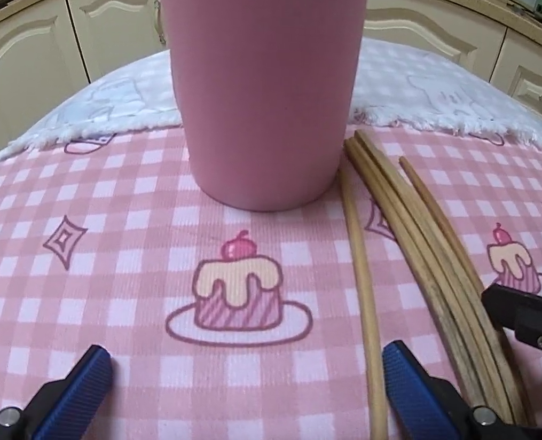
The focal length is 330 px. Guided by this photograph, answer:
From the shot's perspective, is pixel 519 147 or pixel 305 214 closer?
pixel 305 214

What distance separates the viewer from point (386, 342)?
0.115 meters

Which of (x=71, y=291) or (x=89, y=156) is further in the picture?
(x=89, y=156)

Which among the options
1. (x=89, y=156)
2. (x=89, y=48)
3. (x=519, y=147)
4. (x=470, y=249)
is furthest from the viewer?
(x=89, y=48)

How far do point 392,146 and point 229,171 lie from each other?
0.113 m

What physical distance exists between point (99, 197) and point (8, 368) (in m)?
0.099

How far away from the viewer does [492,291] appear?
11.5 centimetres

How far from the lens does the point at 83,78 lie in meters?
0.973

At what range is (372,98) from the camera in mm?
229

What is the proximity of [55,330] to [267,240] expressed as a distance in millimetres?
101

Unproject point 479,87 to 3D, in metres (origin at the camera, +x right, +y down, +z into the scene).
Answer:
(0.224, -0.146, 0.279)

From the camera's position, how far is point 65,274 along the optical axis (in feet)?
0.418

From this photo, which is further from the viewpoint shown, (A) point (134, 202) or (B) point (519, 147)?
(B) point (519, 147)

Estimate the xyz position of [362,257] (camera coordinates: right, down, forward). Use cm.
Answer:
(4.0, 1.6, 13.9)

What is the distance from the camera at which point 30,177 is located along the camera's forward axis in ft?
0.560

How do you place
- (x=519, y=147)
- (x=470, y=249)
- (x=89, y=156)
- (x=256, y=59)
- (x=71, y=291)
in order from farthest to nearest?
(x=519, y=147), (x=89, y=156), (x=470, y=249), (x=71, y=291), (x=256, y=59)

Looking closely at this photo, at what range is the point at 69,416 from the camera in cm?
6.7

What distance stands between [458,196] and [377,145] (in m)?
0.059

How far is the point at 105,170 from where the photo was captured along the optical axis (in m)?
0.172

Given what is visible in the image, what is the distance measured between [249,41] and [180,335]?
0.346 feet

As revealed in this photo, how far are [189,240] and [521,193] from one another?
0.706 feet

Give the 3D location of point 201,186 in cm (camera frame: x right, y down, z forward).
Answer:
(-3.4, -1.7, 16.1)

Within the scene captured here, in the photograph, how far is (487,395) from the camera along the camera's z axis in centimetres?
9.5
